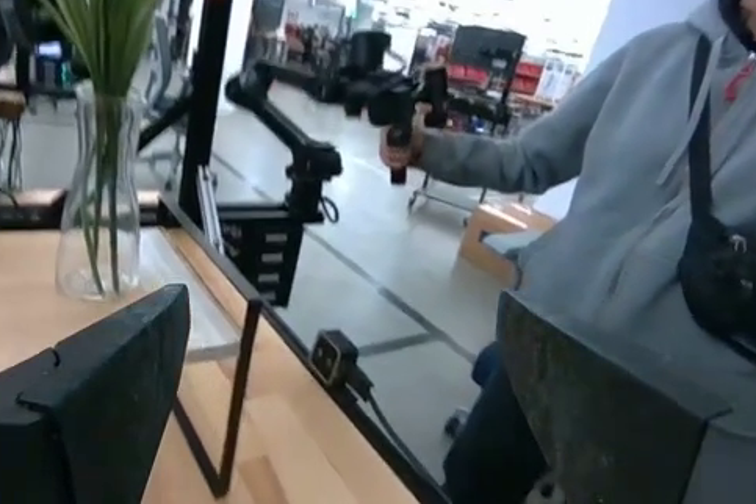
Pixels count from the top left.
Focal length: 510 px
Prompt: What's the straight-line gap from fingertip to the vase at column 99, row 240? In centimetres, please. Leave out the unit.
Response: 29

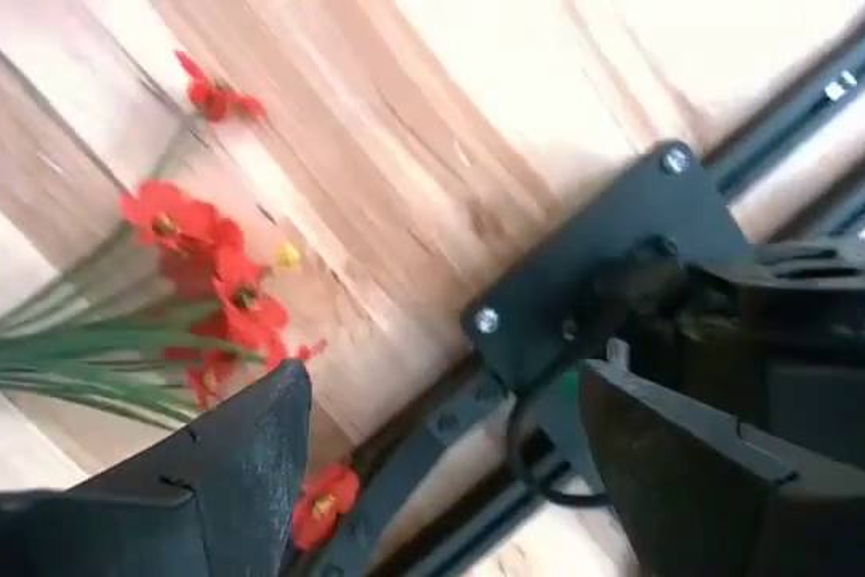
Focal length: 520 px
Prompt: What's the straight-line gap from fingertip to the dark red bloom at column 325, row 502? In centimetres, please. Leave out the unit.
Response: 12

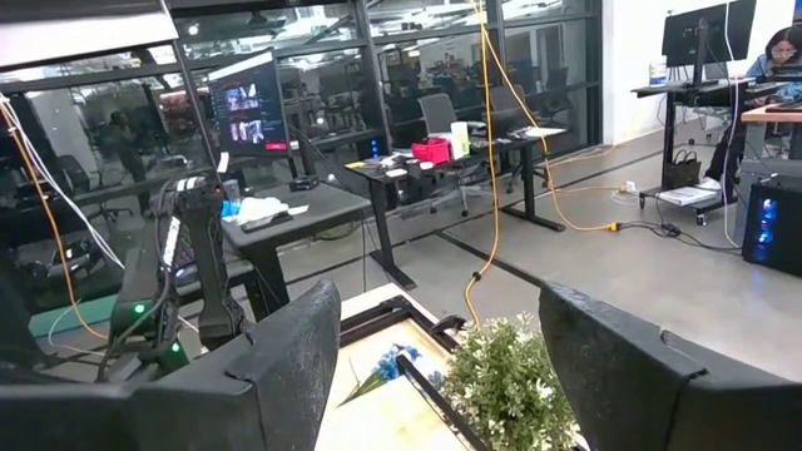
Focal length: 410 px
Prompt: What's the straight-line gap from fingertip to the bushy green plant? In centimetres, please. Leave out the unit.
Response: 40

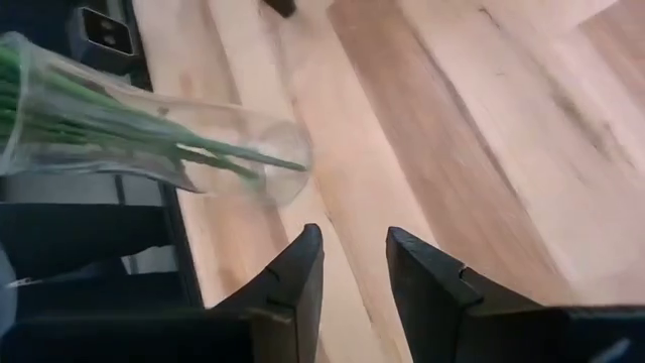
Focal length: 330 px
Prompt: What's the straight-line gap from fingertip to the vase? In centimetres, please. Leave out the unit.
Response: 11

